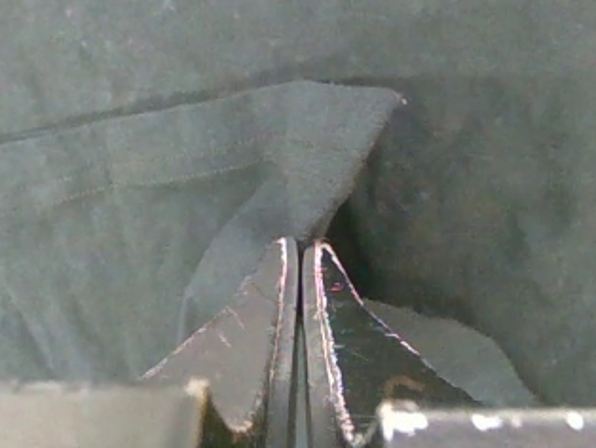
Estimate depth: the point at (141, 61). Answer: 218 millimeters
depth of the point at (86, 221) Answer: 241 millimeters
Need the closer of the point at (281, 209) and the point at (517, 18) to the camera. Answer: The point at (517, 18)
what is distance of the point at (38, 200) to the camera Answer: 243 millimeters
what is distance of the point at (407, 149) to the camera Answer: 205 millimeters
From the camera's point of view, is the point at (10, 300) more than 570 millimeters away? Answer yes or no. Answer: No
